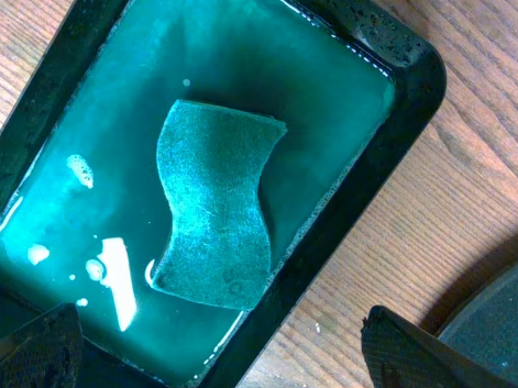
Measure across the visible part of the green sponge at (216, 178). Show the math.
True span ≈ 11.5 cm
Edges: (203, 304), (224, 107)
Span in the image = sqrt((224 - 203)^2 + (304 - 107)^2) = 198 px
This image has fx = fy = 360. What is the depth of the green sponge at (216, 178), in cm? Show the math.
Distance = focal length * true span / span in the image = 360 * 11.5 / 198 = 20.9 cm
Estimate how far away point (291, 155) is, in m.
0.230
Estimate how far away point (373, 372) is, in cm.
9.1
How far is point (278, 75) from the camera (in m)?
0.223
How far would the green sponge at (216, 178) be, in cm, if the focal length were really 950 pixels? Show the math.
Distance = focal length * true span / span in the image = 950 * 11.5 / 198 = 55.2 cm
